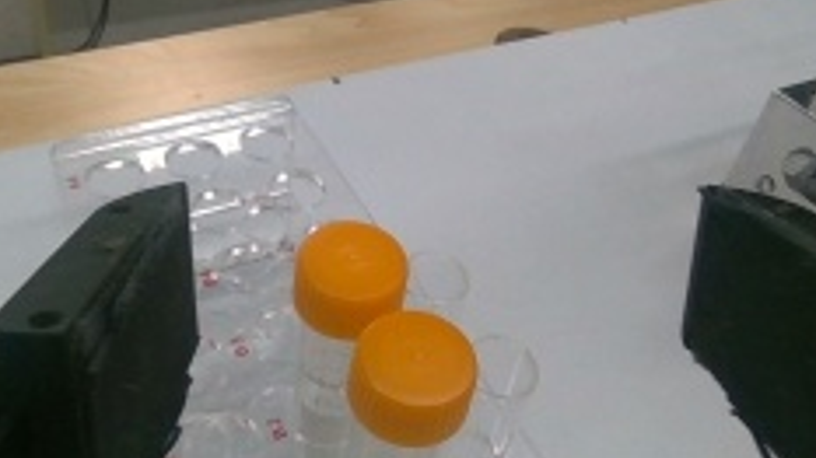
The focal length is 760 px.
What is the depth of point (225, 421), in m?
0.170
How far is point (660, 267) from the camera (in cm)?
31.8
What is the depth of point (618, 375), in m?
0.275
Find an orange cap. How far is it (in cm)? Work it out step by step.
Pixel: (411, 372)
Edges: (396, 441), (428, 315)
Apparent span = sqrt((428 - 396)^2 + (441 - 315)^2) = 130 px
Real span: about 2.1 cm
Distance = focal length * real span / apparent span = 760 * 2.1 / 130 = 12.3 cm
